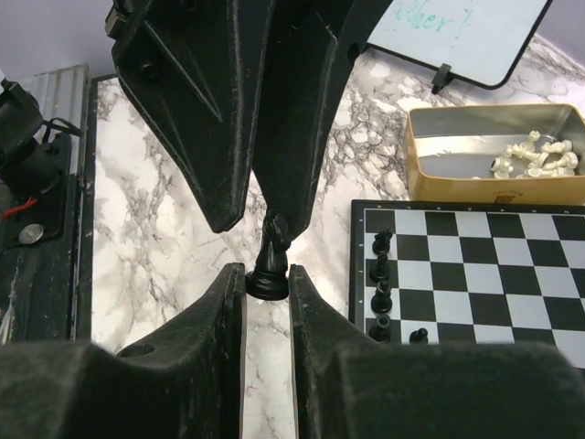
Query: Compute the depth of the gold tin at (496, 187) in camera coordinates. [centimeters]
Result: 41.7 cm.
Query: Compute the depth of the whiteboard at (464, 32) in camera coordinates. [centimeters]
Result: 54.0 cm.
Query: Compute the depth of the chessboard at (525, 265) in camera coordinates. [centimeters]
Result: 38.4 cm.
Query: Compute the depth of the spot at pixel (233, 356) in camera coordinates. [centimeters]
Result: 9.2 cm.
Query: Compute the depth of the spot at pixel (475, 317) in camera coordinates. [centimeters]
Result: 35.8 cm.
